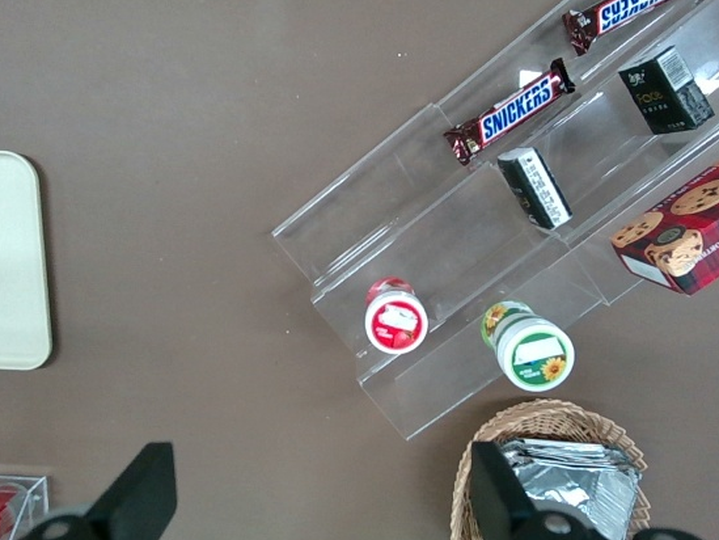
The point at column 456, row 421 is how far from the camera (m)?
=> 0.635 m.
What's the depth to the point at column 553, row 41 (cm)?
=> 54.5 cm.
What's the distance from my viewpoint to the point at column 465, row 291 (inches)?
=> 23.5 in.
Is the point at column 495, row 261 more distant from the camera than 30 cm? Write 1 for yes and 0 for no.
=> 1
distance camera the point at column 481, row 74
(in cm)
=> 55.1 cm.
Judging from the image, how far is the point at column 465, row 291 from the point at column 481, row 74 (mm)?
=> 237 mm.
